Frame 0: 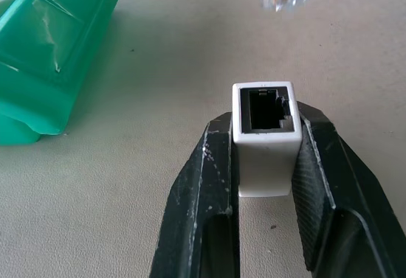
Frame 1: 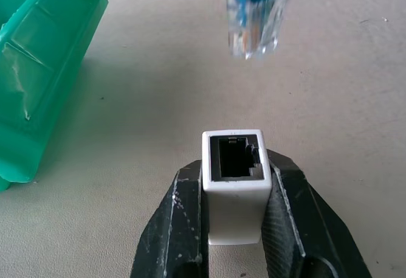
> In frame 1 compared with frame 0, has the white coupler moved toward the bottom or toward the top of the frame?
Toward the bottom
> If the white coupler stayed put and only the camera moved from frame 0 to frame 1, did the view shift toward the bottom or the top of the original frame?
The top
